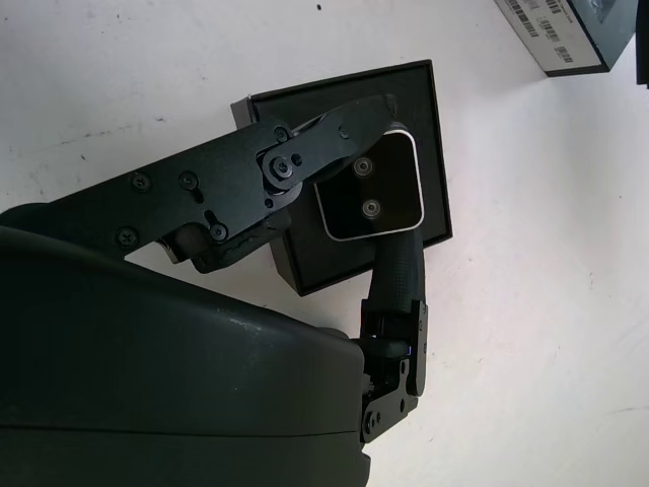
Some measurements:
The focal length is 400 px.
<question>Verify: the spot at pixel (x=404, y=444) has smaller depth from the camera than the spot at pixel (x=24, y=36). Yes or no?</question>
<answer>No.</answer>
<question>Which is more close to camera, the spot at pixel (x=478, y=183) or the spot at pixel (x=90, y=88)?</question>
<answer>The spot at pixel (x=90, y=88).</answer>
<question>How far is the spot at pixel (x=610, y=321) from me, looking through this camera? Roughly is fine.</question>
<answer>About 37 cm.</answer>
<question>What's the z-distance of the spot at pixel (x=267, y=106) from the camera? Roughly is fine.</question>
<answer>About 15 cm.</answer>
<question>Could you check if the spot at pixel (x=303, y=91) is closer to the camera than 6.7 cm? Yes or no?</question>
<answer>No.</answer>
<question>How far does the spot at pixel (x=90, y=88) sit from the spot at pixel (x=303, y=91)? Roughly is fine.</question>
<answer>About 9 cm.</answer>
<question>The spot at pixel (x=404, y=444) is how far from the spot at pixel (x=24, y=36)? Roughly is fine.</question>
<answer>About 32 cm.</answer>
